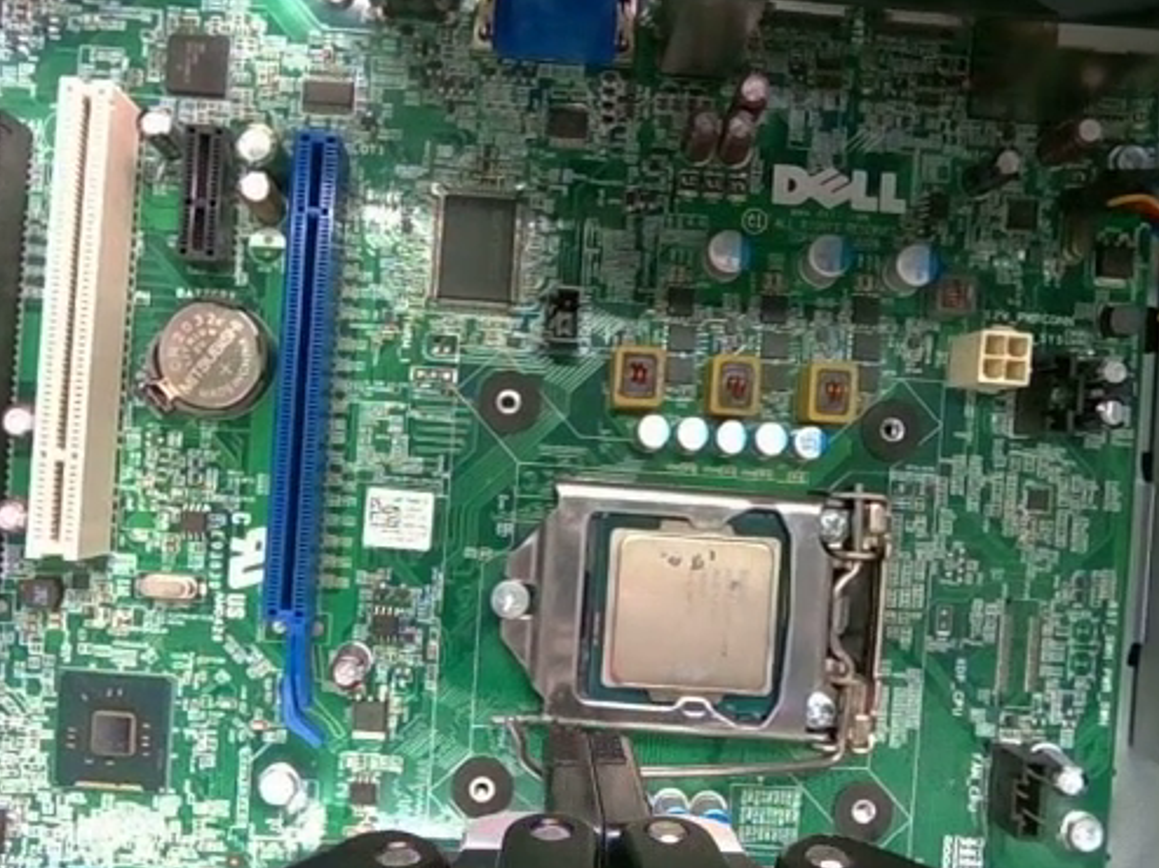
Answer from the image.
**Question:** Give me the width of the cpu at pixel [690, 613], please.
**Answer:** about 33 mm

